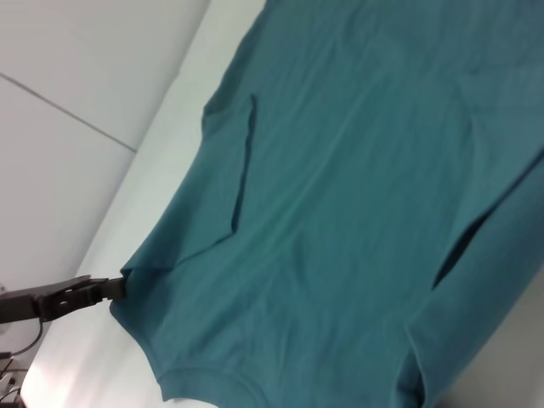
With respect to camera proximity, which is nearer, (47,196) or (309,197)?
(309,197)

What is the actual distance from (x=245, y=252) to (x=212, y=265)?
0.054m

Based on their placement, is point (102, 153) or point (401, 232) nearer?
point (401, 232)

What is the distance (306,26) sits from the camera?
55.7 centimetres

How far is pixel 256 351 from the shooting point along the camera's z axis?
367mm

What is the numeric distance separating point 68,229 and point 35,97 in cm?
22.9

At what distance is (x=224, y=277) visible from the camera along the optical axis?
0.444m

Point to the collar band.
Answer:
(204,382)

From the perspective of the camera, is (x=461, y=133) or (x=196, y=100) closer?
(x=461, y=133)

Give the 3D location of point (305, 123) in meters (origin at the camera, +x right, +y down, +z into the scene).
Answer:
(0.026, -0.074, 0.460)

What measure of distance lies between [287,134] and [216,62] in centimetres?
37.5

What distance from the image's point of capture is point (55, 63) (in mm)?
889

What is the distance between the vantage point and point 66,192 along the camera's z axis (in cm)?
90.3

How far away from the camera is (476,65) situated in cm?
32.0

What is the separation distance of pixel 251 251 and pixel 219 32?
1.799ft

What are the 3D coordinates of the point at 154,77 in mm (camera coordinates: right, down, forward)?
(-233, -244, 985)

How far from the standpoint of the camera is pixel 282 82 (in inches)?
21.27

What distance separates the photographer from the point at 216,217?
518 millimetres
